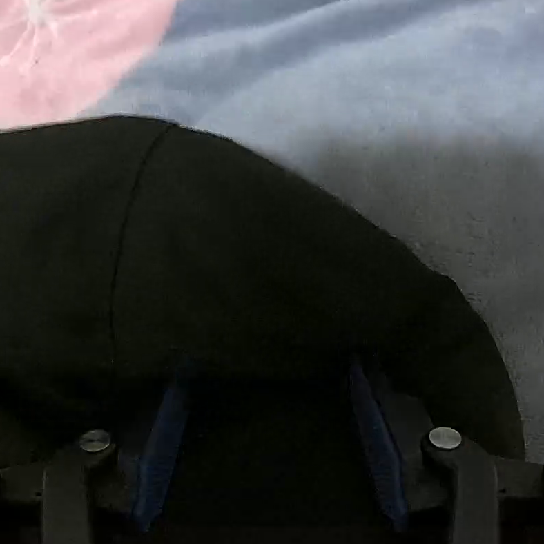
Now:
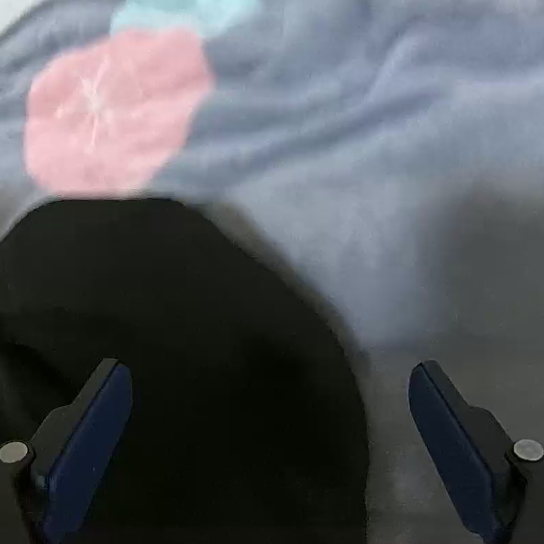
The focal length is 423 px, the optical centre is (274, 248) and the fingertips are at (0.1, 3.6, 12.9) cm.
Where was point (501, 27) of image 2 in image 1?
out of view
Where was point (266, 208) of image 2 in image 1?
[307, 106]
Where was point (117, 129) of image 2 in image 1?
[65, 36]
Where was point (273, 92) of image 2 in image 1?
out of view
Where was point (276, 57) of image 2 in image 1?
out of view
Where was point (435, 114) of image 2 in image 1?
out of view
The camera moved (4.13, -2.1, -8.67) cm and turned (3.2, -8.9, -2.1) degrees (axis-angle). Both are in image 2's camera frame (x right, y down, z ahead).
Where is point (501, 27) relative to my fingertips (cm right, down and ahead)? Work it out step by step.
Same point in image 1: out of view, so can't triangulate
Depth by eye ≈ 20.0 cm
Right of the camera ≈ 13.5 cm
Down from the camera ≈ -13.2 cm
Offset = (right, down, depth) - fingertips = (13.5, -13.2, 20.0) - (0.1, 3.6, 12.9) = (13.4, -16.8, 7.1) cm
If I closed now, would that point be between the fingertips? no
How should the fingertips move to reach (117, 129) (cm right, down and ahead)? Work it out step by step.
Same point in image 1: (65, 36)
Lens distortion: too large to triangulate
Depth by eye ≈ 30.5 cm
Right of the camera ≈ -12.3 cm
Down from the camera ≈ -9.3 cm
Offset = (right, down, depth) - fingertips = (-12.3, -9.3, 30.5) - (0.1, 3.6, 12.9) = (-12.4, -12.9, 17.6) cm
If I closed now, would that point be between the fingertips? no
